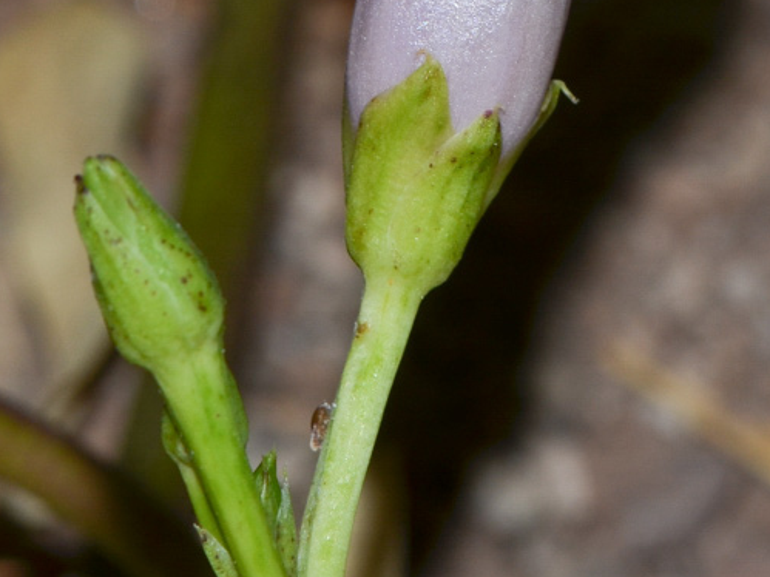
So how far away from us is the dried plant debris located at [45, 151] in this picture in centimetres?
Approx. 15.1cm.
